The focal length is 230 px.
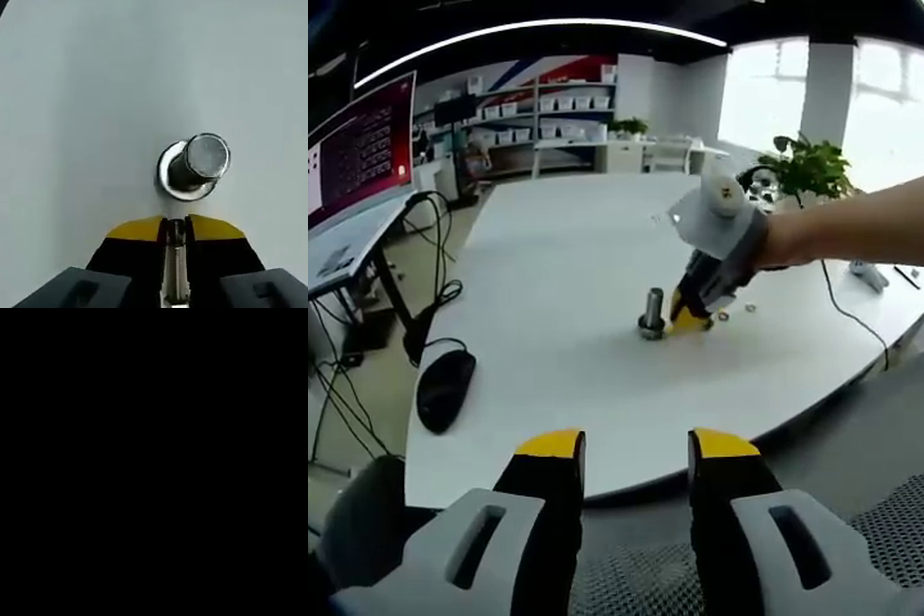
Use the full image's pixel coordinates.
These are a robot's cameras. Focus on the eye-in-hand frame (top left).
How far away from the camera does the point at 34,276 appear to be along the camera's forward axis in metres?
0.14

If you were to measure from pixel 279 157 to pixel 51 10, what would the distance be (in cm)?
25.2

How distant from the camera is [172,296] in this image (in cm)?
12.7

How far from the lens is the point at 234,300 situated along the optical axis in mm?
54

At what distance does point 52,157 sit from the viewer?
0.15 metres

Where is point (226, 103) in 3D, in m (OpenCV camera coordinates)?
(0.055, -0.038, 0.164)

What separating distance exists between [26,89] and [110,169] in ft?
0.33

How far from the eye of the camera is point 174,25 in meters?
0.18

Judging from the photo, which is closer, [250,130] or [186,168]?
[186,168]

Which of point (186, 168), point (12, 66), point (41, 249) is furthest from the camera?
point (12, 66)

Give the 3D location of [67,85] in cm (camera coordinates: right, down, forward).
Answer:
(-6.9, -5.1, 16.4)

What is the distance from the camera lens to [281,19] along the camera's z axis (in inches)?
7.24

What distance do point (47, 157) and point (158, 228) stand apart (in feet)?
0.33

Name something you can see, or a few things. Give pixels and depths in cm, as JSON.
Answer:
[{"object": "washer", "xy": [166, 174], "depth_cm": 13.3}, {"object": "stud", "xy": [197, 162], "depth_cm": 8.6}]

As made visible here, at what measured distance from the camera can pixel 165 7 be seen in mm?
182

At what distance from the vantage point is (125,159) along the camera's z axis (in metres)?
0.15

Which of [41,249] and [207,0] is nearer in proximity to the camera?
[41,249]

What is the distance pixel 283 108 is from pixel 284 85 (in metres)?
0.02
